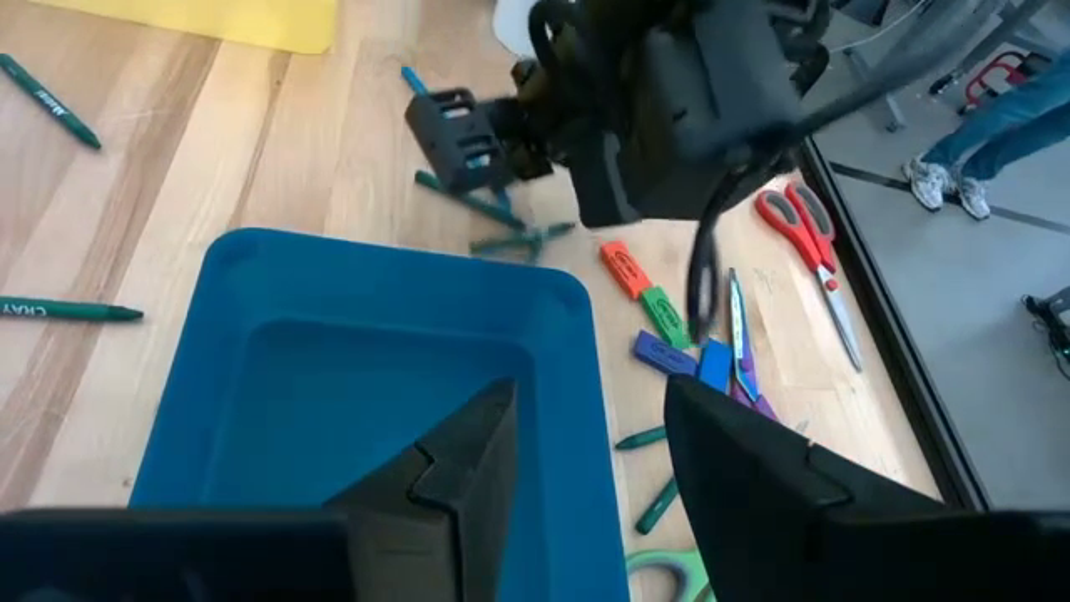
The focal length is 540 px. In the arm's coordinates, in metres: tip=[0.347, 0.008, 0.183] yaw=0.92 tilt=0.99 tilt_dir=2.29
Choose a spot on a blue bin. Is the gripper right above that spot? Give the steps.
Blue bin: pixel (350, 362)
Spot straight below the gripper: (442, 559)
Error right in the picture ~ -0.062 m
Error up in the picture ~ 0.096 m
Picture right, in the arm's axes = (cos(yaw), sin(yaw)) = (cos(0.92), sin(0.92)) = (0.606, 0.796)
Picture up, in the arm's axes = (-sin(yaw), cos(yaw)) = (-0.796, 0.606)
Move = error right * picture right + error up * picture up = -0.062 * (0.606, 0.796) + 0.096 * (-0.796, 0.606) = (-0.114, 0.009) m
Target = tip + move = (0.347, 0.008) + (-0.114, 0.009) = (0.233, 0.017) m
Length of the move = sqrt((-0.114)**2 + 0.009**2) = 0.114 m
Lined up (within 0.02 m)? 0.114 >= 0.02, so no
